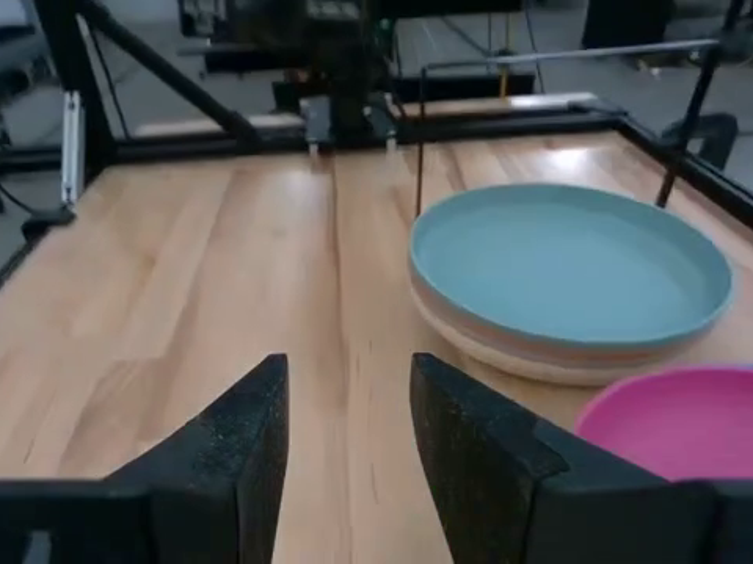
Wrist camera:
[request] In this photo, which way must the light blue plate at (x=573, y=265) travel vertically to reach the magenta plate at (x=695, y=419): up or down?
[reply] down
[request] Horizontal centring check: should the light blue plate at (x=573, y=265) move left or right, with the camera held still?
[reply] left
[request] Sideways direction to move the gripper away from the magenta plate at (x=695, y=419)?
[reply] left
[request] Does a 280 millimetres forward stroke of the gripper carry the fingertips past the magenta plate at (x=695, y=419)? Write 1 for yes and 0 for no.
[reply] 1
